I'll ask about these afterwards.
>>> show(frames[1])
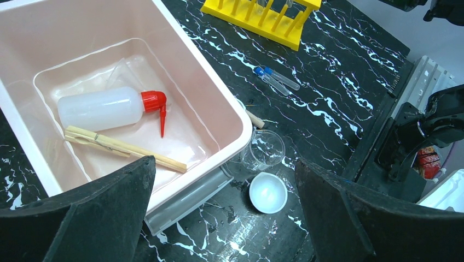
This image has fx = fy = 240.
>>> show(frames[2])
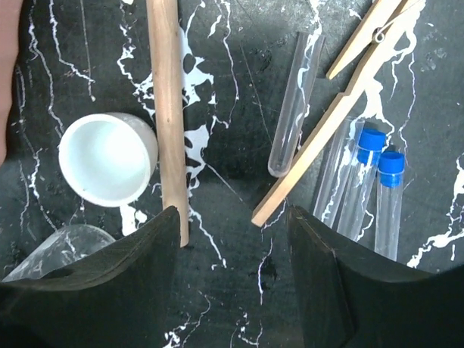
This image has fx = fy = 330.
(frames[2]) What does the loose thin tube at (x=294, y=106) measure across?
around 1.4 cm

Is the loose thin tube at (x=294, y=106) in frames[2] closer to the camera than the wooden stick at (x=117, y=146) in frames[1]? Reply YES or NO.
YES

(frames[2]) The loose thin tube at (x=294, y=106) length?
around 7.8 cm

